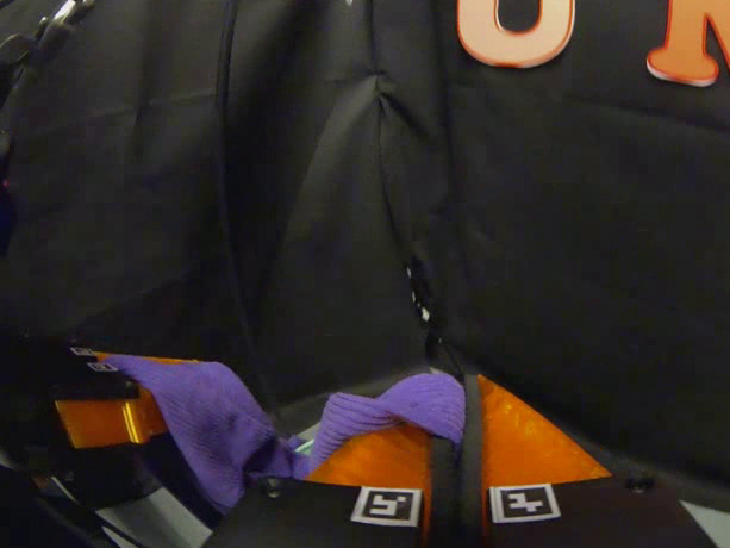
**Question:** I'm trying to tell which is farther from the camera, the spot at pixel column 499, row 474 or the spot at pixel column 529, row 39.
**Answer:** The spot at pixel column 529, row 39.

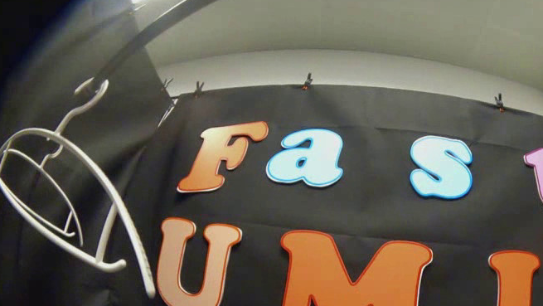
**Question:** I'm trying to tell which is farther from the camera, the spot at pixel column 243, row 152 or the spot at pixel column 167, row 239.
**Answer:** The spot at pixel column 243, row 152.

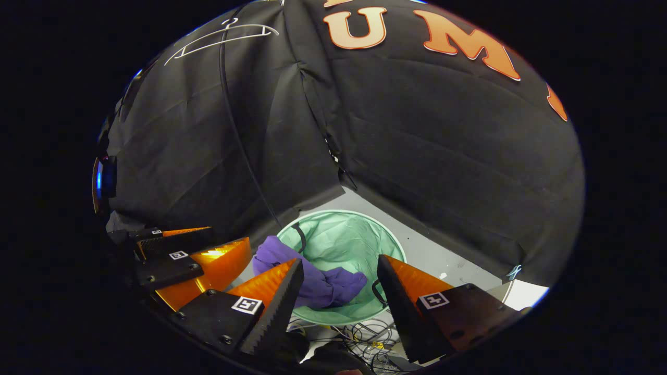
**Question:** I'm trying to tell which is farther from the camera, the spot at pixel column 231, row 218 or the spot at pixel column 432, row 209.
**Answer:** The spot at pixel column 231, row 218.

